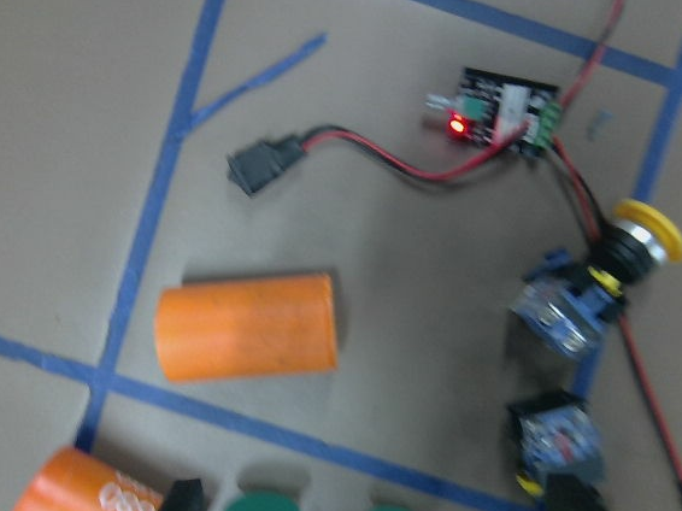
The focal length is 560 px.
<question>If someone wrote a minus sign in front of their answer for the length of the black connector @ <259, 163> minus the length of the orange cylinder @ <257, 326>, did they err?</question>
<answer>No</answer>
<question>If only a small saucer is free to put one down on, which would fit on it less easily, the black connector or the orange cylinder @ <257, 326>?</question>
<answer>The orange cylinder</answer>
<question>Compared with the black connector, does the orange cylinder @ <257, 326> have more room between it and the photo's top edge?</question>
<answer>Yes</answer>
